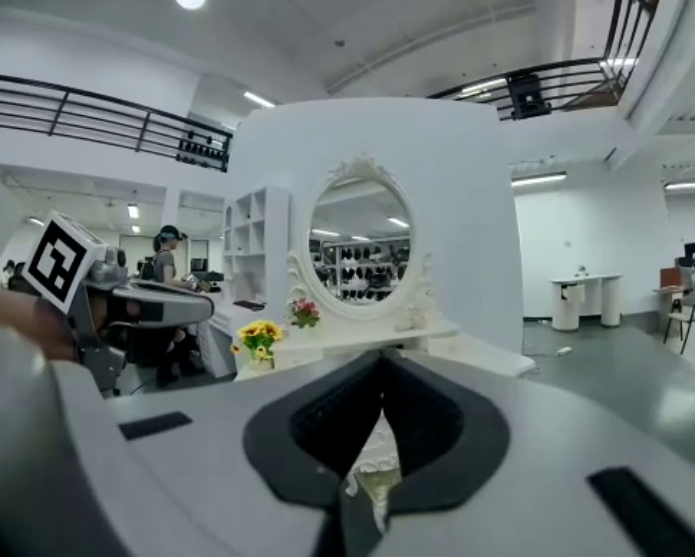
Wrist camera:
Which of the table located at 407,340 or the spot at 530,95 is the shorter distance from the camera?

The table located at 407,340

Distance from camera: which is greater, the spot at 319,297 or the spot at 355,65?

The spot at 355,65

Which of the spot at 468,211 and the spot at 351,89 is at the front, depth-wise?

The spot at 468,211

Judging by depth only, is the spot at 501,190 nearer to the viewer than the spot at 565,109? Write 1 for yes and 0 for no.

1

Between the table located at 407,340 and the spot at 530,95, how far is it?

~3.56 metres

